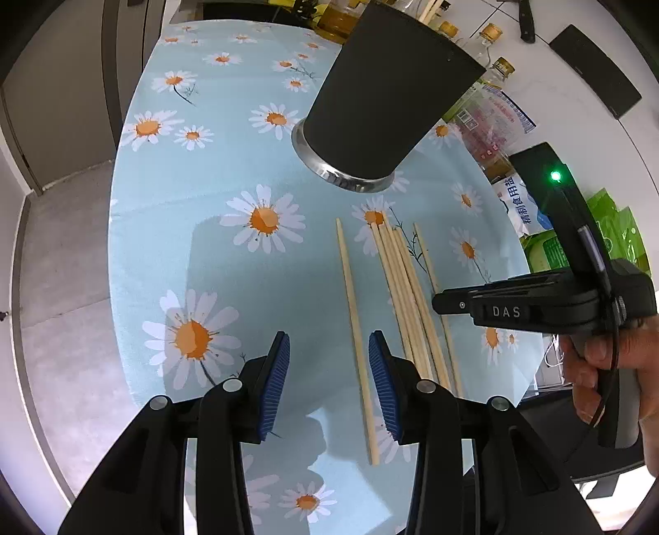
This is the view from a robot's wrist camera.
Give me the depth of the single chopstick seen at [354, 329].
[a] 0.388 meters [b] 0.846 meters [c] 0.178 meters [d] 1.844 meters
[c]
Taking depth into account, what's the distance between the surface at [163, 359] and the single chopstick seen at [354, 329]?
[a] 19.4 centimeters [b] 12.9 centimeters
[b]
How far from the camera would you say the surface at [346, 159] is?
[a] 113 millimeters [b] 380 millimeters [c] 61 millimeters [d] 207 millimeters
[d]
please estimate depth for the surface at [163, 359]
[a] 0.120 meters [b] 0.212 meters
[a]
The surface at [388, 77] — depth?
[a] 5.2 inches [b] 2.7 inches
[a]
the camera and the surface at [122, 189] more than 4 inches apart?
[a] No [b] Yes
[b]
